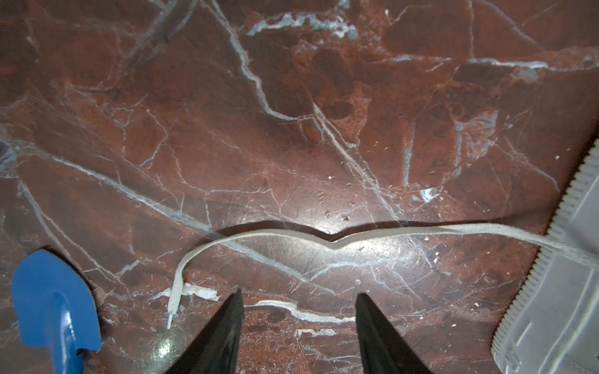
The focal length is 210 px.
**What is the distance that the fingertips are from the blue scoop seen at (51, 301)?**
Around 8.4 in.

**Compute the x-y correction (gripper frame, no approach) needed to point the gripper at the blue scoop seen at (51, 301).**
7.7 in to the left and 2.5 in down.

